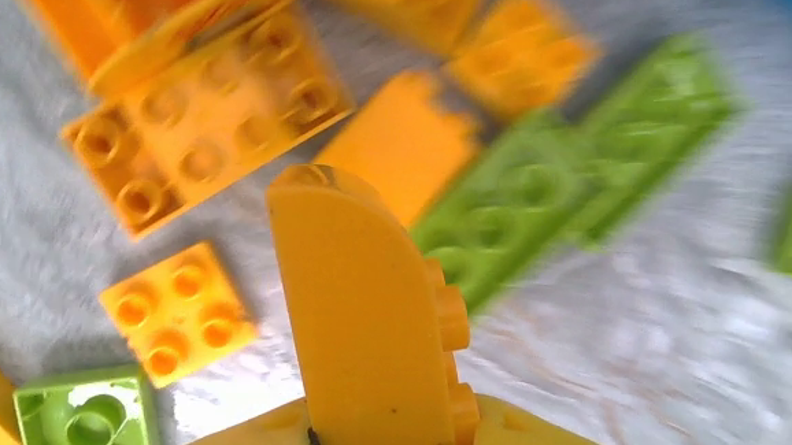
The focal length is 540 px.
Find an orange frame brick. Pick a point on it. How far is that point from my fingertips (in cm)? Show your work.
Where the fingertips would meet: pixel (393, 431), depth ~ 9.3 cm
Orange frame brick: pixel (180, 314), depth ~ 14.7 cm
Forward = object depth - fingertip depth = 14.7 - 9.3 = 5.4 cm
Right of the fingertips ~ -5.8 cm
Down from the fingertips ~ -1.2 cm
Straight-line distance = sqrt(forward**2 + right**2 + down**2) = sqrt(5.4**2 + (-5.8)**2 + (-1.2)**2) = 8.0 cm
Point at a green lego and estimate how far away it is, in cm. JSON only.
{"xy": [88, 423], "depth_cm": 14.8}
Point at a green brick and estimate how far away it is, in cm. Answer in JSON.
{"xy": [673, 102], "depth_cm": 16.0}
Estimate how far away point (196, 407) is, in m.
0.161
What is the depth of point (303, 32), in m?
0.132
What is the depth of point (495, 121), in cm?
15.9
